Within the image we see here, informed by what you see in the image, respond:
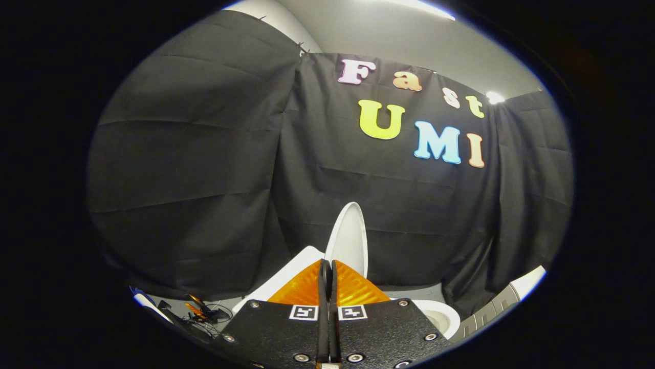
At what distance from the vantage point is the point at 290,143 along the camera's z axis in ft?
3.199

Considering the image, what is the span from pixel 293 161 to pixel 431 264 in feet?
4.539

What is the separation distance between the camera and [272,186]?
3.335 ft

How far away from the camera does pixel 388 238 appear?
3.587 feet

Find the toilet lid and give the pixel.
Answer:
[350, 240]

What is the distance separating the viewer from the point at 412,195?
3.422 ft

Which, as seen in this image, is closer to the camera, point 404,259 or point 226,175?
point 226,175

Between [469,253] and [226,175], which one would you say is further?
[469,253]

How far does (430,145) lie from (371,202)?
626 millimetres

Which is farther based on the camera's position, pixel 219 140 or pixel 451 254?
pixel 451 254

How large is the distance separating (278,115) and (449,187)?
127.9 cm

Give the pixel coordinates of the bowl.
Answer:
[440, 315]

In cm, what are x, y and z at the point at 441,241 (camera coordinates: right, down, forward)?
(83.9, 44.3, 104.7)

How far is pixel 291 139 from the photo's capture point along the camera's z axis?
3.205 feet

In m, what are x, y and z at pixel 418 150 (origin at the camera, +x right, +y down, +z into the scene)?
(0.581, -0.317, 1.013)

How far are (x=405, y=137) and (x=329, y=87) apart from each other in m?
0.669

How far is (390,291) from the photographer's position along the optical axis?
1.149 metres

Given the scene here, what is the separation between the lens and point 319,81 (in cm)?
96.1

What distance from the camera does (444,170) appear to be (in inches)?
39.17
